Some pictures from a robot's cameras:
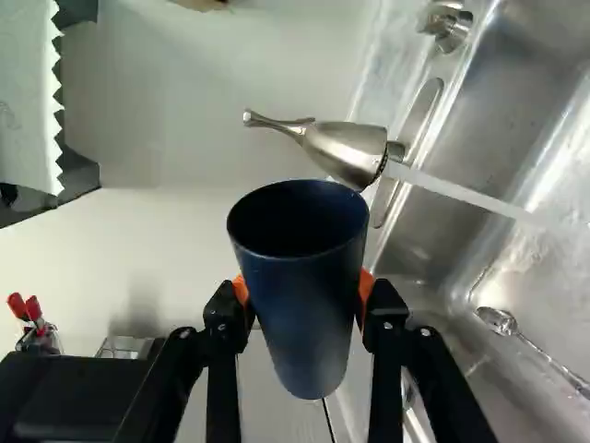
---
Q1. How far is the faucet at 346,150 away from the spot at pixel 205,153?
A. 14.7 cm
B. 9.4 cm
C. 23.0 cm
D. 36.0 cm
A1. D.

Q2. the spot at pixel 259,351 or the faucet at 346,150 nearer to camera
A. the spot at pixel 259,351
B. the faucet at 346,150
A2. B.

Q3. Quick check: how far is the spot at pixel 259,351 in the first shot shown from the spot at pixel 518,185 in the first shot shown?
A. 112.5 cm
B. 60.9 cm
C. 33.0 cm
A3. B.

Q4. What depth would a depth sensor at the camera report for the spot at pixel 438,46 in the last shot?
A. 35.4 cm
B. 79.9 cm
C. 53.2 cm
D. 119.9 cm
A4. A.

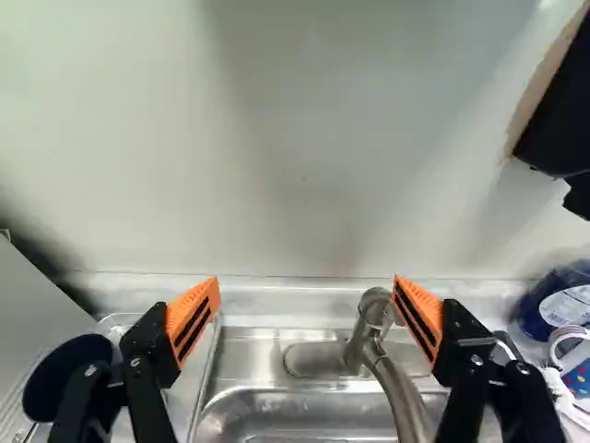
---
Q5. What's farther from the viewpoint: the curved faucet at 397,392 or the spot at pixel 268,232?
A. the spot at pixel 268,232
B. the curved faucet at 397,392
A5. A.

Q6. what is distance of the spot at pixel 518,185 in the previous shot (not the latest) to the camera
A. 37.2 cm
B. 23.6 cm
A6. A.

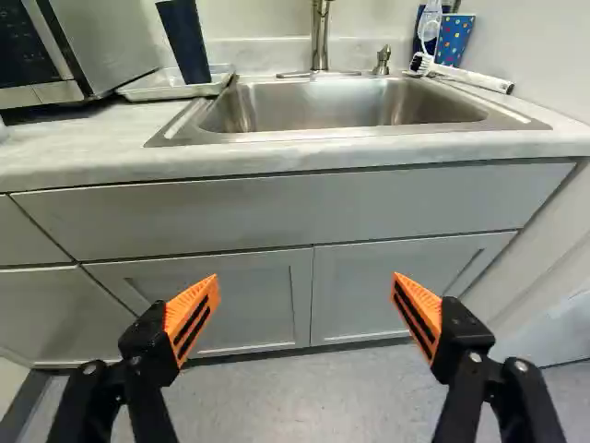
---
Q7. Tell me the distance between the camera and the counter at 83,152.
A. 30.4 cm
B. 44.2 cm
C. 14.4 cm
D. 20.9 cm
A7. A.

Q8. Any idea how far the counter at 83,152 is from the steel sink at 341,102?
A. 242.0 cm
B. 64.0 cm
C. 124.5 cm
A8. B.

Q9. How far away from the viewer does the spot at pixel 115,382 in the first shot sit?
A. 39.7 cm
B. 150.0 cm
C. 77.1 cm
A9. A.

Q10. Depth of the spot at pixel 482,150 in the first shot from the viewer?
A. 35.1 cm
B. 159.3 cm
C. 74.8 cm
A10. A.

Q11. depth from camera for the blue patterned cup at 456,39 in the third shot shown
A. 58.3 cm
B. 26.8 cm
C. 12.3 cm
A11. A.

